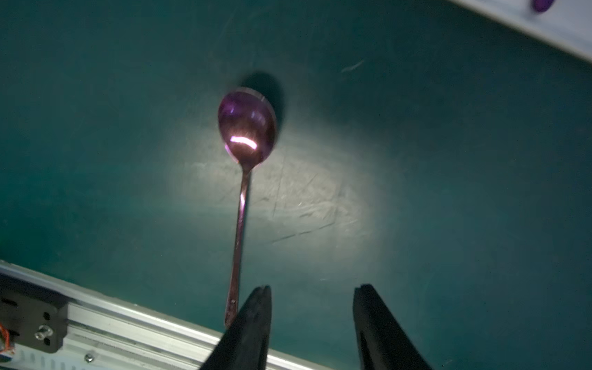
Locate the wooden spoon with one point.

no wooden spoon in view

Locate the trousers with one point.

no trousers in view

Give the pixel coordinates of a loose purple spoon.

(247,128)

